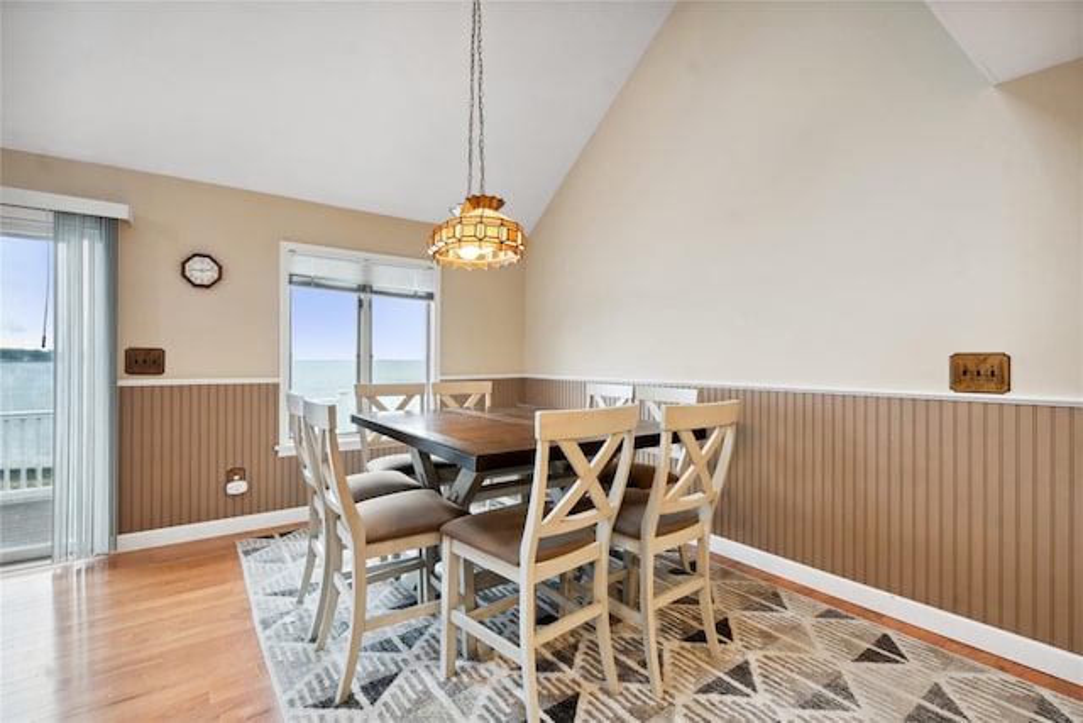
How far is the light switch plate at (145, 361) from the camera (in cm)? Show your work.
Endpoints: (124, 361), (165, 361)
Real span ≈ 25.8 cm
Span in pixels = 165 − 124 = 41 px
Focal length ≈ 480 px
Distance = focal length × real span ÷ span in pixels = 480 × 25.8 ÷ 41 = 302.0 cm
